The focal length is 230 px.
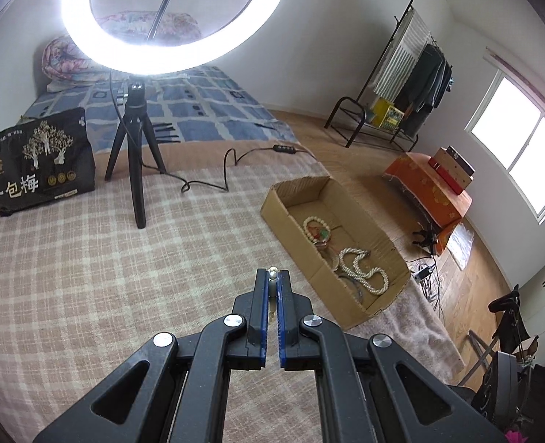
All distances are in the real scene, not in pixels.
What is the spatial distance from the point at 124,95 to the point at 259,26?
0.663 metres

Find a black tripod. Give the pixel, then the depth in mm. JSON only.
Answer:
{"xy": [135, 153], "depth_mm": 256}

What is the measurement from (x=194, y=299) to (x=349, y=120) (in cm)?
248.0

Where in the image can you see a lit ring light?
[175,32]

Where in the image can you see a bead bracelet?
[317, 228]

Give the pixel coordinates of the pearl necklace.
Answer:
(272,271)

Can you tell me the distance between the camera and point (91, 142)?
376 millimetres

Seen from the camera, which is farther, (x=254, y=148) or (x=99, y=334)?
(x=254, y=148)

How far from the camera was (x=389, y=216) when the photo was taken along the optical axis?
4.165 ft

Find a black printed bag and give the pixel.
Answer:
(36, 160)

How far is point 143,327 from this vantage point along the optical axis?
21.0cm

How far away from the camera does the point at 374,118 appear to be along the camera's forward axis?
187.8 centimetres

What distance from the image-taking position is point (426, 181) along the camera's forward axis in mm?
1352

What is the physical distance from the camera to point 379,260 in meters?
0.403

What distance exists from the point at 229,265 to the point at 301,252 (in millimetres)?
107

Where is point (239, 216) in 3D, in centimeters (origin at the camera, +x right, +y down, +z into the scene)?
(-5.6, -0.8, 38.3)

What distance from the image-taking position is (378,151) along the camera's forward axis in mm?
2126

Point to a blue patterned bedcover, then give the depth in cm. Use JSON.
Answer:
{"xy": [204, 109], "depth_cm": 66.4}

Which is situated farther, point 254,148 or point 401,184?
point 401,184

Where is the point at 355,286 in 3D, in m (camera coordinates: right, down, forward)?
(0.141, 0.111, 0.355)

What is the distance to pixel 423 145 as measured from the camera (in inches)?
102.26

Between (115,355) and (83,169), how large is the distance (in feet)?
0.923

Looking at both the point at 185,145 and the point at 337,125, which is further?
the point at 337,125
